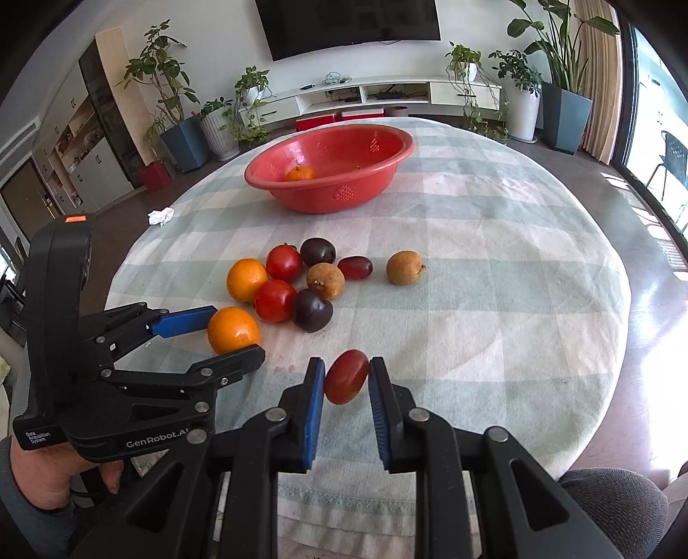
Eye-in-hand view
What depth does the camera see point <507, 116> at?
133.1 cm

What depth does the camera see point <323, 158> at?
33.9 cm

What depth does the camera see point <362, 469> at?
12.1 cm

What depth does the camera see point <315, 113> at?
174.5 cm

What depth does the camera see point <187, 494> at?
4.1 cm

